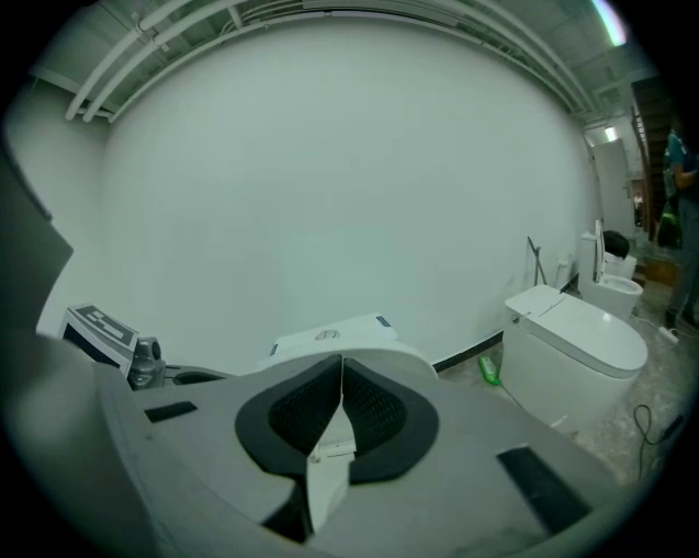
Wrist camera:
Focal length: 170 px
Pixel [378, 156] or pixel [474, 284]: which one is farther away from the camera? pixel [474, 284]
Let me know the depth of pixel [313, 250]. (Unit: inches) 26.6
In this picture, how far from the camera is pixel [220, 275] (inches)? 25.3
